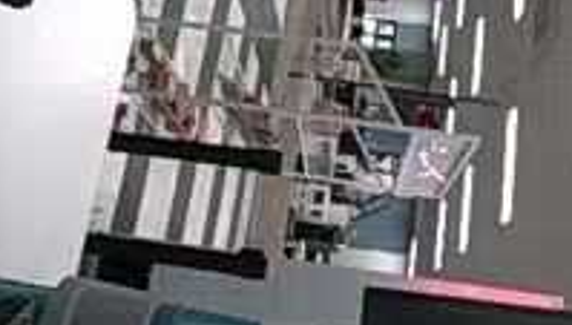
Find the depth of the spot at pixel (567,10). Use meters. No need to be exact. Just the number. 5.20
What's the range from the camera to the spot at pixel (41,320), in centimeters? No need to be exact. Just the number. 26
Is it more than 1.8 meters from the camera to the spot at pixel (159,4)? yes
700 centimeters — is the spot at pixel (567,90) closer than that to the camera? yes
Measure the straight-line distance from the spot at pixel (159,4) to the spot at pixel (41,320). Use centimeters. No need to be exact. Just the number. 295
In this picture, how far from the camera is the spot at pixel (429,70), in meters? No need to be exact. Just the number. 5.59
